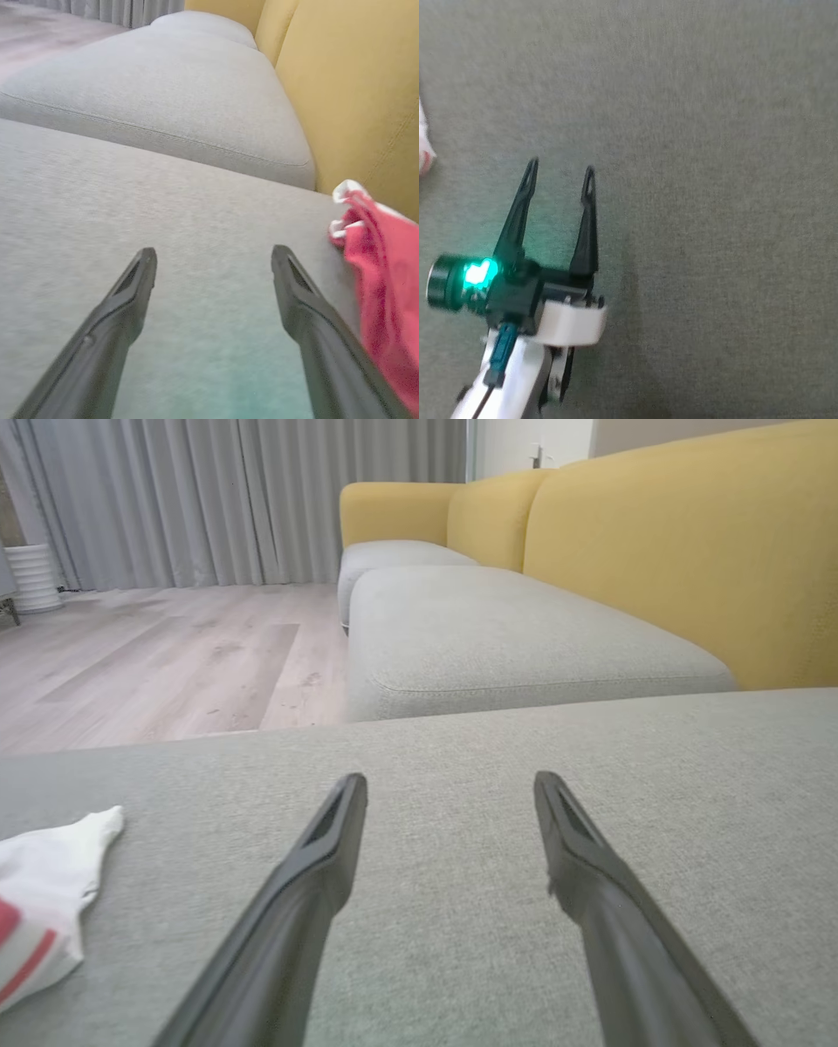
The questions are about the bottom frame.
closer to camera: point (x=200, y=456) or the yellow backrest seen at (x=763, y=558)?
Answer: the yellow backrest seen at (x=763, y=558)
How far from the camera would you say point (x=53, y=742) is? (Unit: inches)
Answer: ~44.8 inches
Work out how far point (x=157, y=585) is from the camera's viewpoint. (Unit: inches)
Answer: ~127.6 inches
